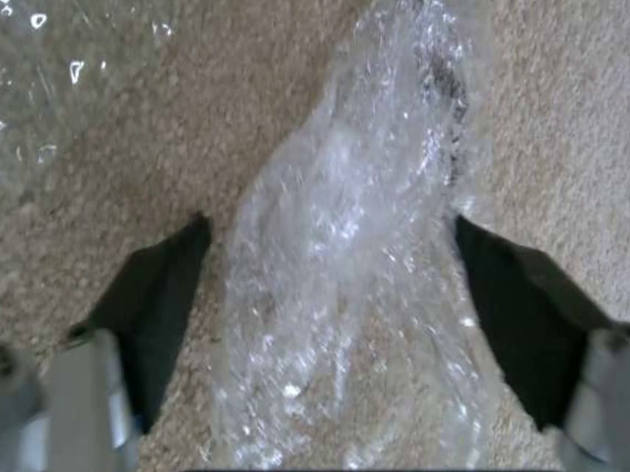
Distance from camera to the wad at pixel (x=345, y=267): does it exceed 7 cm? yes
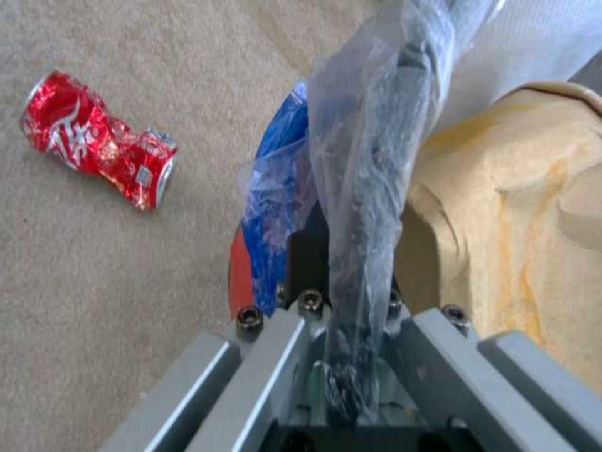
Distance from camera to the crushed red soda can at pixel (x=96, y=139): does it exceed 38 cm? no
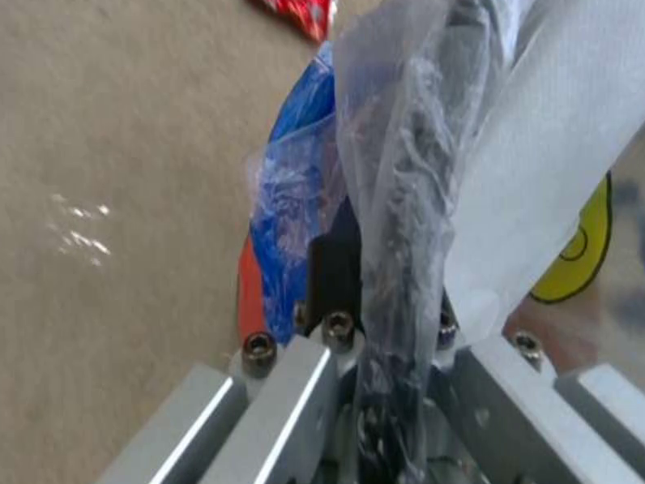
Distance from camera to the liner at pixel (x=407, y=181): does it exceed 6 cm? yes
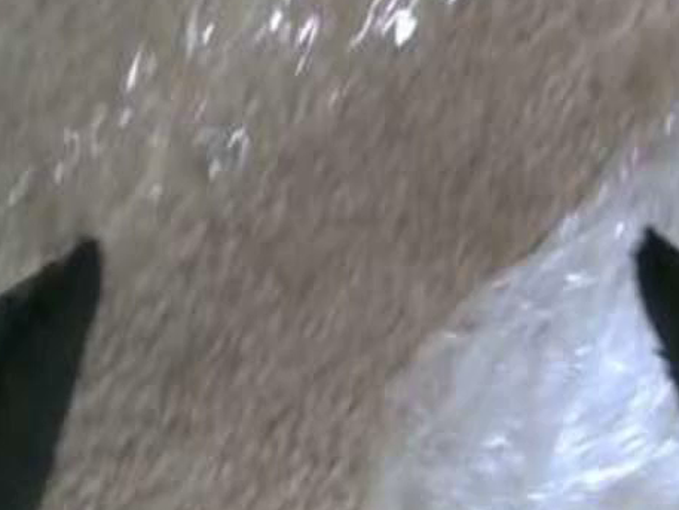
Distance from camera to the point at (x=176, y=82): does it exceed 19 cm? no
